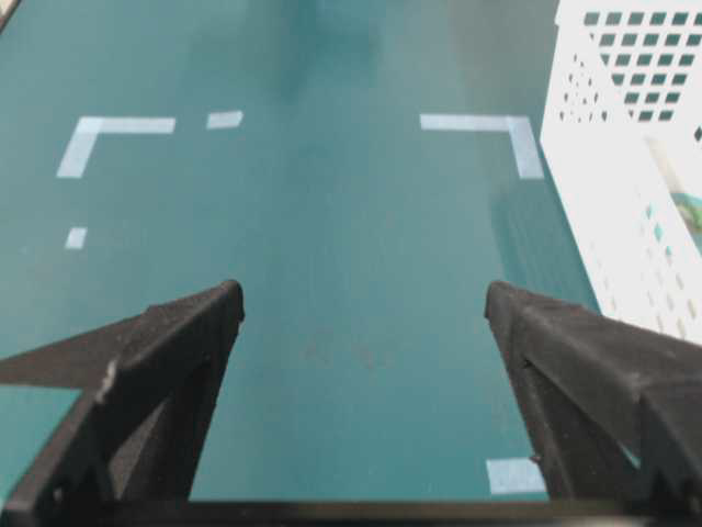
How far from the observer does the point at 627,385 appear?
92mm

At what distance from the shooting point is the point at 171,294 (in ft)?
1.440

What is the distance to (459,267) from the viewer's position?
1.511 ft

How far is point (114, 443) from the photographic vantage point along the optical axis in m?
0.092

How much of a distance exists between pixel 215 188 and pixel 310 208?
7.0 centimetres

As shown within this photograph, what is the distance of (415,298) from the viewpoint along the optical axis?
1.451ft

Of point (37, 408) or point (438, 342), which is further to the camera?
point (438, 342)

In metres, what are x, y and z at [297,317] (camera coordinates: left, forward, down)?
(0.030, 0.430, 0.027)

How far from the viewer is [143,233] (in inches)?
18.58

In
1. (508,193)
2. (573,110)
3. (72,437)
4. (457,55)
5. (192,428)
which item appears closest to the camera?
(72,437)

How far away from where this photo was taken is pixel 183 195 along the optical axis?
497 mm

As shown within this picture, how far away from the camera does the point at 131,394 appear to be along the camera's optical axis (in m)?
0.096

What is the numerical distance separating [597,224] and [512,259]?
0.058 meters

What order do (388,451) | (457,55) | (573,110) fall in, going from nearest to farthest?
(388,451)
(573,110)
(457,55)

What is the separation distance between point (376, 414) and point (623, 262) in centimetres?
16.2

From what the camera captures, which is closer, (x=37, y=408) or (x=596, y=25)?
(x=37, y=408)

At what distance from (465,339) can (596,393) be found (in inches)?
12.77

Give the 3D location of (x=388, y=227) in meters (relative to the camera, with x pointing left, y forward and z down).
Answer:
(-0.028, 0.482, -0.031)

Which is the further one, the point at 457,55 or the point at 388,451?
the point at 457,55

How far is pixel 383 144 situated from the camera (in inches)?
21.21

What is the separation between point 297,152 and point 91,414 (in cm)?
45.8

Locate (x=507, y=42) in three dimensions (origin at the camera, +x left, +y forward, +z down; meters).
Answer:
(-0.143, 0.637, -0.207)

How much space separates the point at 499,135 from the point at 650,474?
19.19 inches
